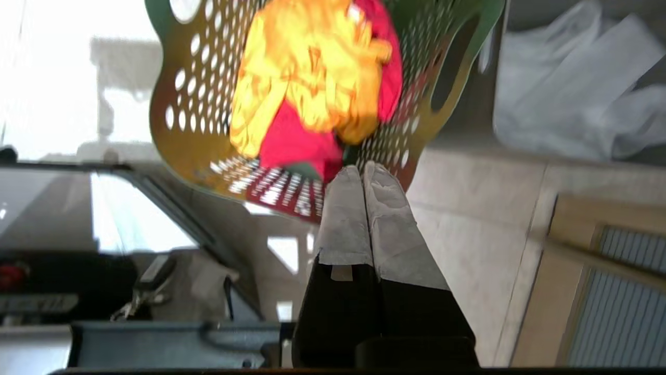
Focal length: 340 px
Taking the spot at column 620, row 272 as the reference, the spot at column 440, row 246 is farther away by 202 mm.
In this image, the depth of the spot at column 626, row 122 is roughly 487 mm.
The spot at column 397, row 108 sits 490 mm from the camera.
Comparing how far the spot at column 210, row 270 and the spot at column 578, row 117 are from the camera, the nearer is the spot at column 210, row 270.
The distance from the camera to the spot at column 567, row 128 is 504 mm.
